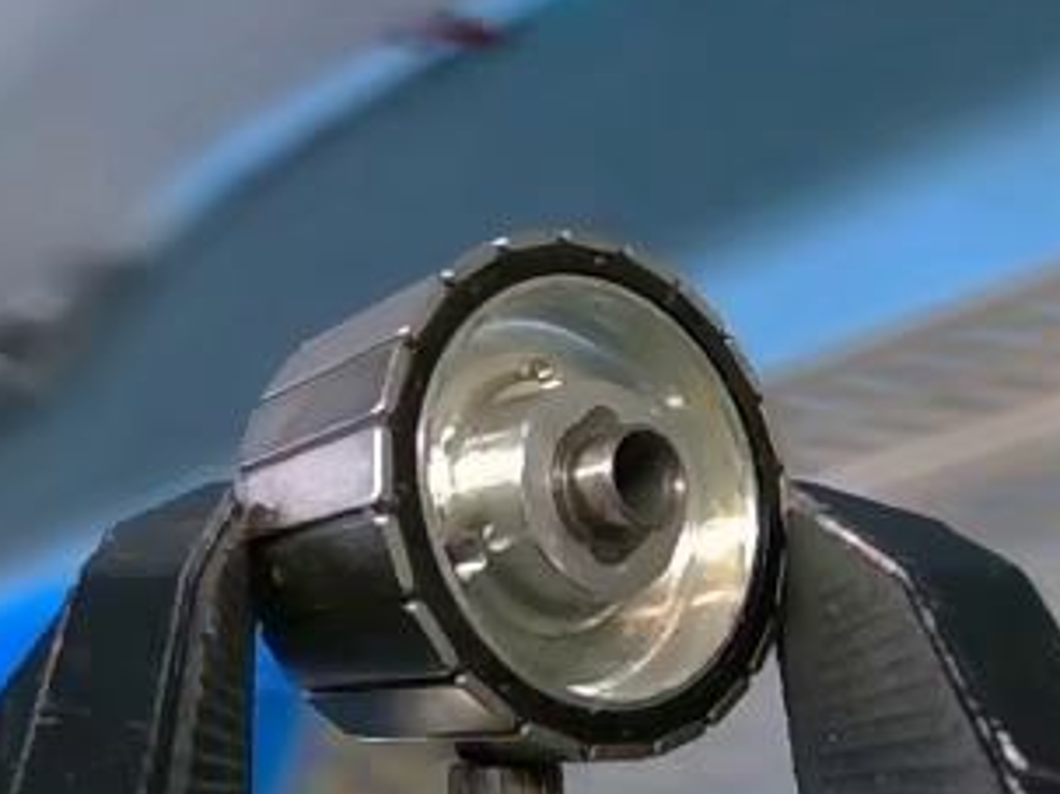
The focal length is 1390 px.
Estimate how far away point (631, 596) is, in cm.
9.9
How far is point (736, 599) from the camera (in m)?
0.10
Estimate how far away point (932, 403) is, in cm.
30.7
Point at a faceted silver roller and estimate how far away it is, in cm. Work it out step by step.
Position in the image: (516, 480)
Edges: (254, 514), (778, 485)
Size in the image = sqrt((778 - 254)**2 + (514 - 485)**2) = 525 px
True size ~ 3.9 cm
Distance from the camera = focal length * true size / size in the image = 1390 * 3.9 / 525 = 10.3 cm
